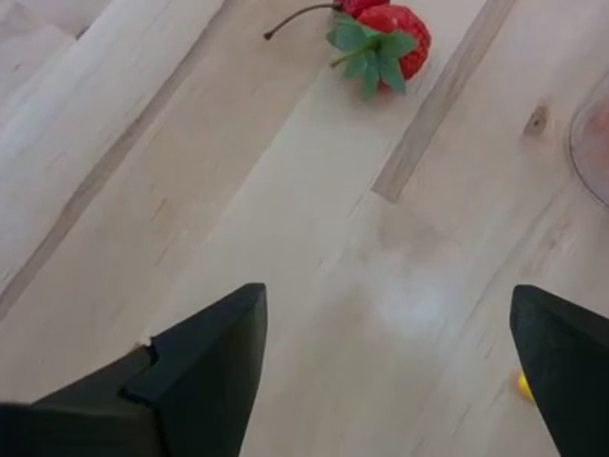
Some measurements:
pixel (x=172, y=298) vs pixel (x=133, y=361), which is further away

pixel (x=172, y=298)

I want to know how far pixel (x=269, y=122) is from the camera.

approximately 199mm

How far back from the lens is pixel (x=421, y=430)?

approximately 182mm

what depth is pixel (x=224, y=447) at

approximately 82mm

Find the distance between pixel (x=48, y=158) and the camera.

approximately 193mm

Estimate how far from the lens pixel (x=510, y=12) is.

approximately 214mm

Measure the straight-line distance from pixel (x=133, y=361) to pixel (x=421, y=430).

approximately 142mm

